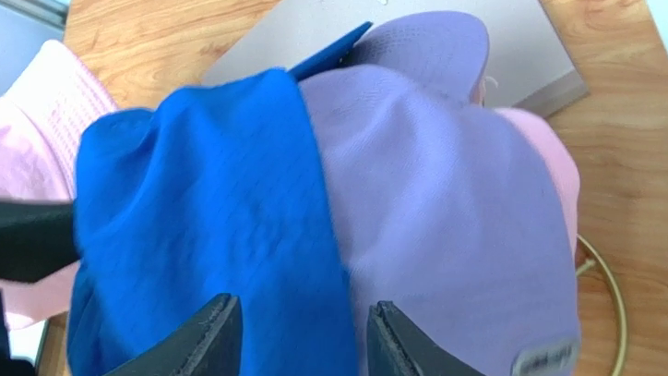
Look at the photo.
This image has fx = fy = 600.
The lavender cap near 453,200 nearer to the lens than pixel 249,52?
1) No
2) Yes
2
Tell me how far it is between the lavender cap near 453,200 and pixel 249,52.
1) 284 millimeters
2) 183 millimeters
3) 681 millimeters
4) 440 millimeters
4
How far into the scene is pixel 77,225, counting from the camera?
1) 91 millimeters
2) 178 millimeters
2
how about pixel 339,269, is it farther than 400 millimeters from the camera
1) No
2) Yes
1
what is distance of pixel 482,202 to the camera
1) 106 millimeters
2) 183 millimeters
2
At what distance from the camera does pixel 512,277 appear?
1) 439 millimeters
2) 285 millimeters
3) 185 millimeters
3
